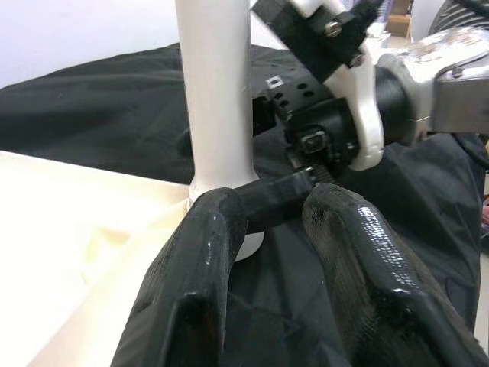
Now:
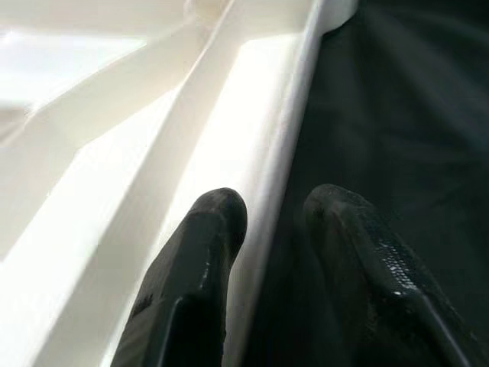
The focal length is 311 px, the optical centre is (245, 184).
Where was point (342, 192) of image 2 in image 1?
on the gripper
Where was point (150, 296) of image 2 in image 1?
on the gripper
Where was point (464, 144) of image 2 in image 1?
[292, 311]
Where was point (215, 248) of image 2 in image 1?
on the gripper
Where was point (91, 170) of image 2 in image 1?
out of view
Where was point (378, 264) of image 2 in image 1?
on the gripper
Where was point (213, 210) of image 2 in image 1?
on the gripper
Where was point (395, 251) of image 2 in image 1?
on the gripper
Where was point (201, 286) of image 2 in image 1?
on the gripper
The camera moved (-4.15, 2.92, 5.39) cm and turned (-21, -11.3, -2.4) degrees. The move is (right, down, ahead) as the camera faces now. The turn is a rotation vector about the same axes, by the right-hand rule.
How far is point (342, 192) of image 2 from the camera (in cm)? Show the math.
Same point in image 1: it moves with the camera, so can't triangulate
Depth ~ 8.2 cm
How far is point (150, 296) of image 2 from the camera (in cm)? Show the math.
Same point in image 1: it moves with the camera, so can't triangulate
Depth ~ 5.9 cm
